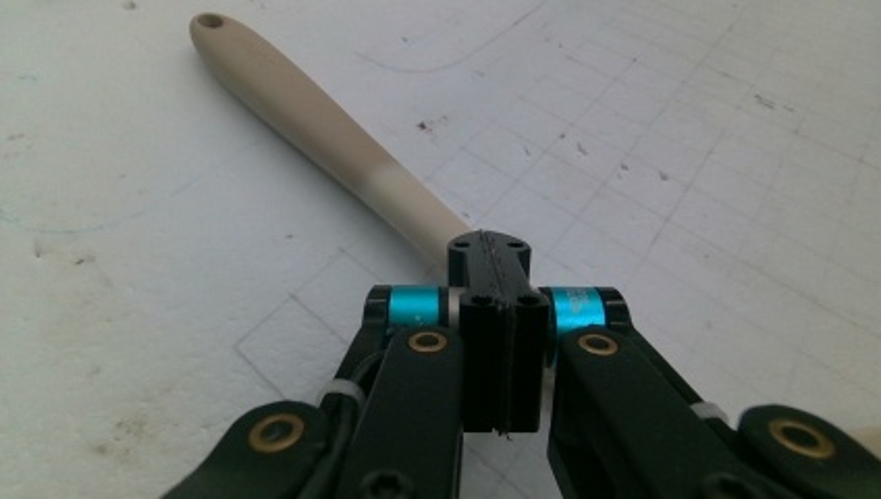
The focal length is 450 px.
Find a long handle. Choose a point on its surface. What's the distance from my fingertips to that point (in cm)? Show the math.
Where the fingertips would meet: at (478, 279), depth ≈ 11.4 cm
Long handle: at (252, 67), depth ≈ 16.1 cm
Forward = object depth - fingertip depth = 16.1 - 11.4 = 4.7 cm
Right of the fingertips ≈ -7.7 cm
Down from the fingertips ≈ -7.2 cm
Total distance = √(forward² + right² + down²) = √(4.7² + (-7.7)² + (-7.2)²) = 11.5 cm
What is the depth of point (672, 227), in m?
0.15
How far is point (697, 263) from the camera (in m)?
0.14
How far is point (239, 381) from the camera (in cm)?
11.2
